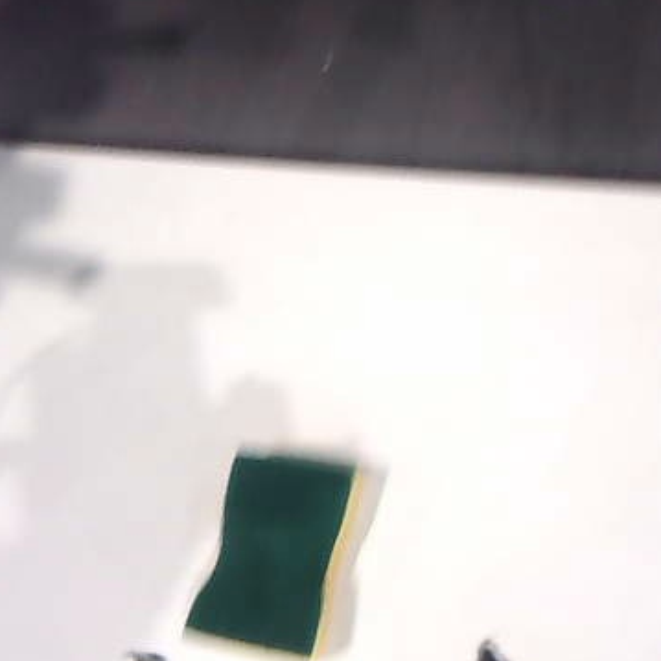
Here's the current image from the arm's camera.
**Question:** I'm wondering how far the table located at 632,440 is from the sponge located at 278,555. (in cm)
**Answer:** 20.0 cm

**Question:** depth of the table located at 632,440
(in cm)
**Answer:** 45.7 cm

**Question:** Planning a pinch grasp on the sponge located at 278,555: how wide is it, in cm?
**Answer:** 7.4 cm

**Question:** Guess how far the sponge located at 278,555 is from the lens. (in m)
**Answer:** 0.442 m

